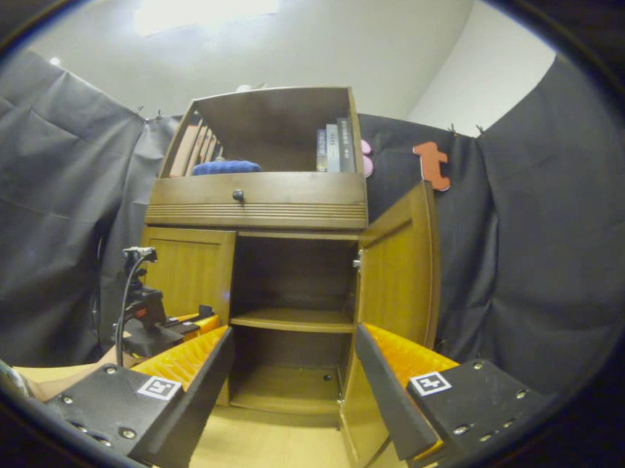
Question: In this image, is pixel <459, 112> over 200 centimetres away from the camera? Return a boolean.
Answer: false

Question: Pixel <168, 257> nearer to the lens than pixel <392, 274>? Return a boolean.
Answer: false

Question: Quick one: depth of pixel <156, 212>? No need to be exact. Don't use digits.
Answer: forty-seven centimetres

Question: Estimate the camera's range to pixel <462, 211>. No need to be exact. Don't use digits.
Answer: ninety-one centimetres

Question: Need depth of pixel <333, 373> from the camera. No need to be exact. Don't use digits.
Answer: sixty-eight centimetres

Question: Find the distance between pixel <179, 392> and the camera. No need to be exact. Don't use digits.
Answer: six centimetres

